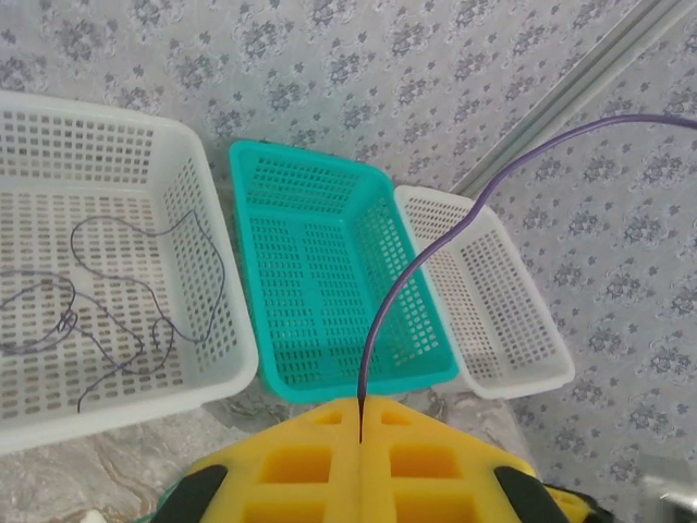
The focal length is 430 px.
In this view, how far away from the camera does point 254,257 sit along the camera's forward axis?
473mm

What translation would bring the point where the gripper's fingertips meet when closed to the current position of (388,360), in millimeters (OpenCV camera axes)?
(48, 106, 522)

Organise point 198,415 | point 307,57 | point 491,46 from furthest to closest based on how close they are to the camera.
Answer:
point 491,46
point 307,57
point 198,415

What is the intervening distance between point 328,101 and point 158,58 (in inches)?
8.64

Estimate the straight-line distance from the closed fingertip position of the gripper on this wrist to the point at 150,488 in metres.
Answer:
0.406

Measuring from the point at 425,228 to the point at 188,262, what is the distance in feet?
1.434

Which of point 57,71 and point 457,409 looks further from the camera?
point 457,409

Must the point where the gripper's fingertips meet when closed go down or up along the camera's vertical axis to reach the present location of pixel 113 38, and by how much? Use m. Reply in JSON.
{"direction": "up", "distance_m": 0.272}

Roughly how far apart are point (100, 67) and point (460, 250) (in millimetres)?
650

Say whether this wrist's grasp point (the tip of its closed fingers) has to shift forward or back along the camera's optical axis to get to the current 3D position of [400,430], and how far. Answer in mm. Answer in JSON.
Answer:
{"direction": "back", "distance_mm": 19}

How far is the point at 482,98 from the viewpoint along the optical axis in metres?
0.670

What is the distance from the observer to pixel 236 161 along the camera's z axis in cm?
54.0

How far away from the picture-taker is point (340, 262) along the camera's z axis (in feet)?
2.229

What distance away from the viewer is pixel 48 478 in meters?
0.369

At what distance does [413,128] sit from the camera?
68.4 cm

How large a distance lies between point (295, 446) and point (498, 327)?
754 mm

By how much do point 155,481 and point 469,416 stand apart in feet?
1.437

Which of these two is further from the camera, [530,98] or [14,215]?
[530,98]

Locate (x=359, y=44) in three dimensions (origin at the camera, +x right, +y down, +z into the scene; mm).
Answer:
(8, -272, 531)

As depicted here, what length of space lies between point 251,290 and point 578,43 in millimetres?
590

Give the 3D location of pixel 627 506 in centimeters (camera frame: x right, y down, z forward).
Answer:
(39.2, 34.9, 60.4)

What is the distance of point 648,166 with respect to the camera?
60.5cm

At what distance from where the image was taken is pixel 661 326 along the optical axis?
1.914 feet

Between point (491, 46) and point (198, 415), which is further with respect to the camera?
point (491, 46)

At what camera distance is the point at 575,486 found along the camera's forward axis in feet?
2.189

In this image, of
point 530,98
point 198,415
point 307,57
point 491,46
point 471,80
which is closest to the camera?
point 198,415

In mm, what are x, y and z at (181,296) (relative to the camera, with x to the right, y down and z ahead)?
(-204, 41, 503)
